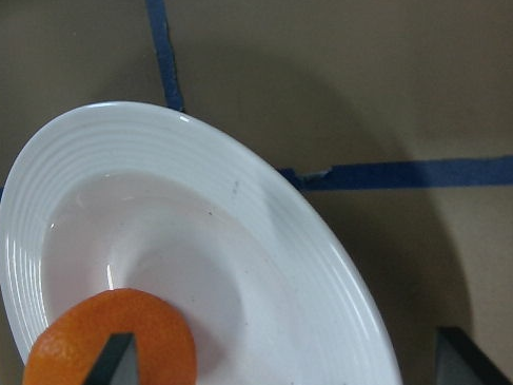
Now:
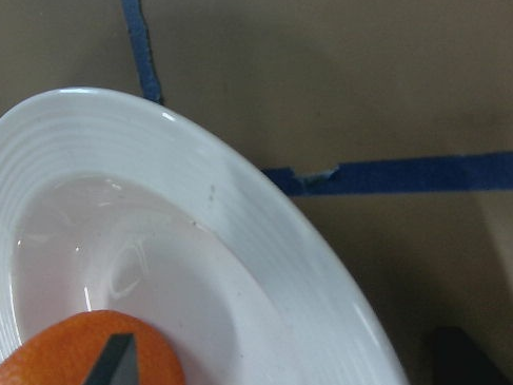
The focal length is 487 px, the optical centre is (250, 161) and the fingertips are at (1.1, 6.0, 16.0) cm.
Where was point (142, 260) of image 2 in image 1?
[160, 244]
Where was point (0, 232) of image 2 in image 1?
[35, 223]
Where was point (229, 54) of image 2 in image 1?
[244, 77]
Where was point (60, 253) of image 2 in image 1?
[86, 240]
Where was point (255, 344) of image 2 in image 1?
[259, 313]
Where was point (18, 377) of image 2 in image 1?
[63, 340]
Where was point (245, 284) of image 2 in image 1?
[253, 263]
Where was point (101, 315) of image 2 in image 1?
[126, 292]
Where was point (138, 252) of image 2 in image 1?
[157, 238]
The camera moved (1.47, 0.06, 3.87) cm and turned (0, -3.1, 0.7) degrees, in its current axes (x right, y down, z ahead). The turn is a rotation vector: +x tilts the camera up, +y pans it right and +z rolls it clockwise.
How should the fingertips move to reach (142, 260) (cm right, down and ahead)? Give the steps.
Match in image 1: (160, 244)
Lens distortion: small
Without the rotation = (160, 244) rotated by (0, 3.1, -0.7) degrees = (188, 244)
Disparity in x = 188 - 142 = 46 px
Pixels from centre = 188 - 250 = -62 px
Depth = (focal length * move right - pixels from centre * move ahead) / disparity = (487 * 1.47 - (-62) * 3.87) / 46 = (715.89 - (-239.94)) / 46 = 955.83 / 46 = 20.8 cm
Right of the camera = (x - centre x) * depth / focal length = (142 - 250) * 20.8 / 487 = -4.6 cm
Down from the camera = (y - centre y) * depth / focal length = (260 - 161) * 20.8 / 487 = 4.2 cm
Offset = (right, down, depth) - fingertips = (-4.6, 4.2, 20.8) - (1.1, 6.0, 16.0) = (-5.7, -1.8, 4.8) cm
Between the fingers? no
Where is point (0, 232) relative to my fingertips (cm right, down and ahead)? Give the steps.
Match in image 1: (35, 223)
Lens distortion: small
Without the rotation = (35, 223) rotated by (0, 3.1, -0.7) degrees = (67, 224)
Disparity in x = 67 - 0 = 67 px
Pixels from centre = 67 - 250 = -183 px
Depth = (focal length * move right - pixels from centre * move ahead) / disparity = (487 * 1.47 - (-183) * 3.87) / 67 = (715.89 - (-708.21)) / 67 = 1424.1 / 67 = 21.3 cm
Right of the camera = (x - centre x) * depth / focal length = (0 - 250) * 21.3 / 487 = -10.9 cm
Down from the camera = (y - centre y) * depth / focal length = (232 - 161) * 21.3 / 487 = 3.1 cm
Offset = (right, down, depth) - fingertips = (-10.9, 3.1, 21.3) - (1.1, 6.0, 16.0) = (-12.0, -2.9, 5.3) cm
Between the fingers? no
